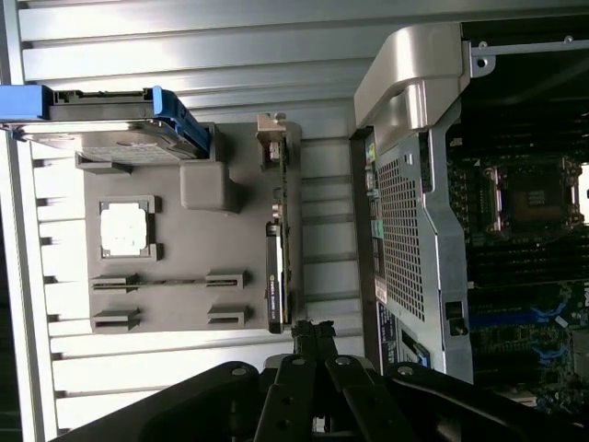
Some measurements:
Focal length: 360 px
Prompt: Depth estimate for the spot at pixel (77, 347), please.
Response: It's roughly 37.6 cm from the lens.

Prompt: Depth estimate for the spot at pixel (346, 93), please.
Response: It's roughly 37.0 cm from the lens.

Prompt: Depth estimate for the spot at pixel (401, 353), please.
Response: It's roughly 35.5 cm from the lens.

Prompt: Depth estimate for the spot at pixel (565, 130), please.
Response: It's roughly 35.3 cm from the lens.

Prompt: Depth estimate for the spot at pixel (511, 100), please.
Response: It's roughly 34.5 cm from the lens.

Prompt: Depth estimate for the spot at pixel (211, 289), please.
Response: It's roughly 36.5 cm from the lens.

